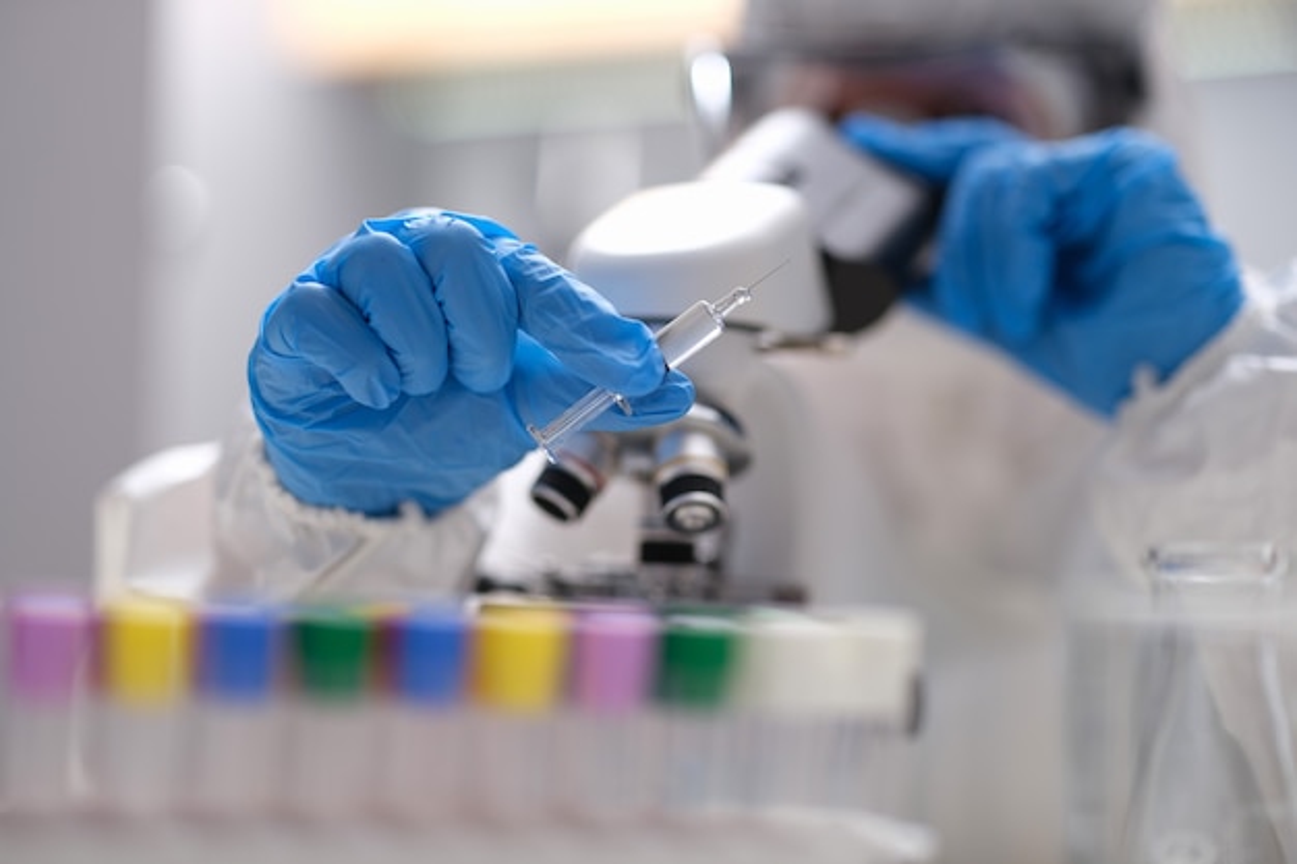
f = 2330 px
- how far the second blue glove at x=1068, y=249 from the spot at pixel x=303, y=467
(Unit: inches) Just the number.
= 11.0
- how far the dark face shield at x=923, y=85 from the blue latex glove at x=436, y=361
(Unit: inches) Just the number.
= 13.9
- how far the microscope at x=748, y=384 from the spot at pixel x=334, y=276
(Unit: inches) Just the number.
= 5.9
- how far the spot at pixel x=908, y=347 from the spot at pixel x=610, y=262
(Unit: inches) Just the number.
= 11.6
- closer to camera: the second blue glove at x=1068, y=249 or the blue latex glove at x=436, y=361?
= blue latex glove
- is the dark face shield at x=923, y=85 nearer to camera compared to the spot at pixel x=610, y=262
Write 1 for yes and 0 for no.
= 0
